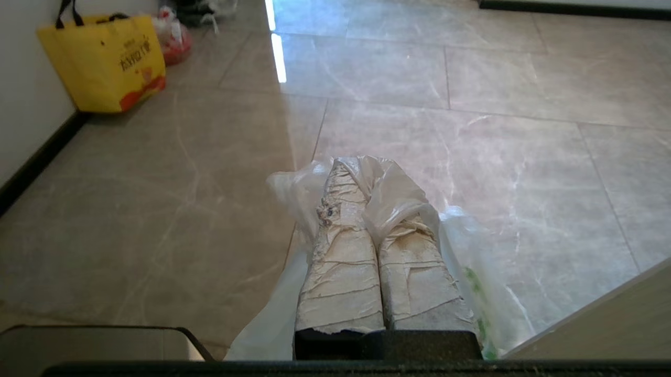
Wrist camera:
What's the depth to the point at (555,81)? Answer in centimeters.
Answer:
126.0
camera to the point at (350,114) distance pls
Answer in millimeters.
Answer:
1140
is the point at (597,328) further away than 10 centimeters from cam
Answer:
yes
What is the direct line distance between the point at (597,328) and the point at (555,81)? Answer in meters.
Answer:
1.260
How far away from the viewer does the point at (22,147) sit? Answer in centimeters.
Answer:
94.4
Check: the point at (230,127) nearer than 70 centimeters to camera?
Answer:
no
